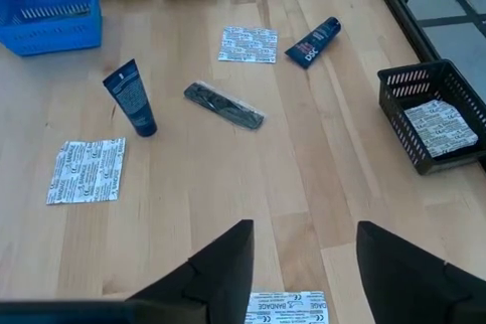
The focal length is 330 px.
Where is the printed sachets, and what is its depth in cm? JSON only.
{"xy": [87, 171], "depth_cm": 40.9}
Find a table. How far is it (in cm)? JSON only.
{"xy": [261, 202], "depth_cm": 39.6}
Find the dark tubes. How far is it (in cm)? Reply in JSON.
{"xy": [131, 96], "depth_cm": 38.2}
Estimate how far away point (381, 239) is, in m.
0.09
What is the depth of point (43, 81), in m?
0.49
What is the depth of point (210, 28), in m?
0.56
